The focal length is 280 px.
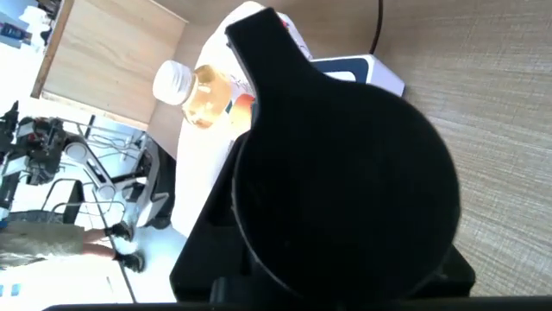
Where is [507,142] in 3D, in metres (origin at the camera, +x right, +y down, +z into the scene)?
(0.191, -0.010, 0.229)

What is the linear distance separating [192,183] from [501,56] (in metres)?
0.416

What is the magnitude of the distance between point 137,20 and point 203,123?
1.940ft

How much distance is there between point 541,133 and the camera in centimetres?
21.6

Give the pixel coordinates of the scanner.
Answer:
[358, 70]

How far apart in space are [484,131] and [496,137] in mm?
10

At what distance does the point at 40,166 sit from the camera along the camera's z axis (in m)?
1.492

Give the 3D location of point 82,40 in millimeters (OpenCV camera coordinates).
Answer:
(-458, -271, 661)

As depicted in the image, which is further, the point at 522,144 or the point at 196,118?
the point at 196,118

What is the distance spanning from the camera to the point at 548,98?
8.59 inches

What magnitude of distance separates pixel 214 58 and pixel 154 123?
0.435 metres

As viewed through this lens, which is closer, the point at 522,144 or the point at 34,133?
the point at 522,144

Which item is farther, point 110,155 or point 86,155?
point 110,155

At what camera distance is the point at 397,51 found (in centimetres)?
32.2

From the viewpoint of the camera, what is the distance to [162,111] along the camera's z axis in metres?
0.772

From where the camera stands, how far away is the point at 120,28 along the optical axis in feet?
2.295

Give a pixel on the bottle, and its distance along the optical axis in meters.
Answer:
[194,91], 0.281 meters

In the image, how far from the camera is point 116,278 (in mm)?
2431

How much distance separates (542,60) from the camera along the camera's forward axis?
228 mm
